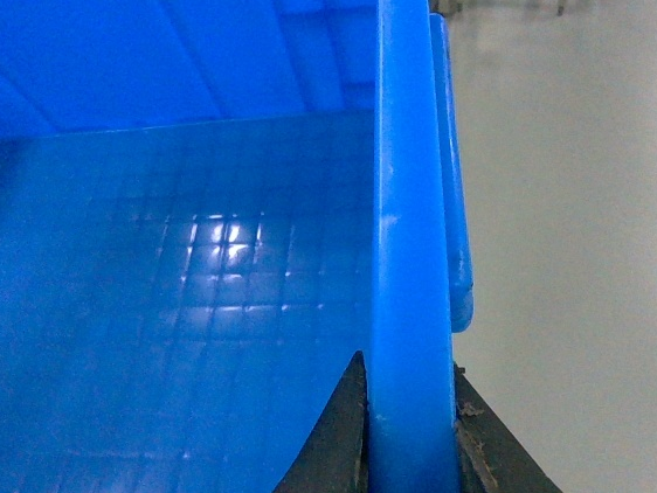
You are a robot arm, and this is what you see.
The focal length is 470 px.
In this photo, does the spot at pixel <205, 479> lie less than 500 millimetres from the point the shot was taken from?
Yes
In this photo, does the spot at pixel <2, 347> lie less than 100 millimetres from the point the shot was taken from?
No
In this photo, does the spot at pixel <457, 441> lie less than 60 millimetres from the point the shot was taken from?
No
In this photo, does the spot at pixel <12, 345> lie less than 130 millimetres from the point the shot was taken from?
No
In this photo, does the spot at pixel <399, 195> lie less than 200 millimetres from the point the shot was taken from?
Yes
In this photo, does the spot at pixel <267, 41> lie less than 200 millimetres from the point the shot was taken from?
No
